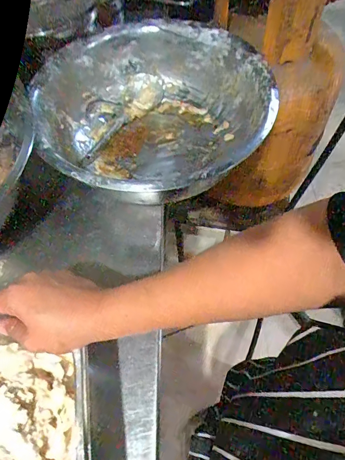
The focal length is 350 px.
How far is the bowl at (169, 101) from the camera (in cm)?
54.4
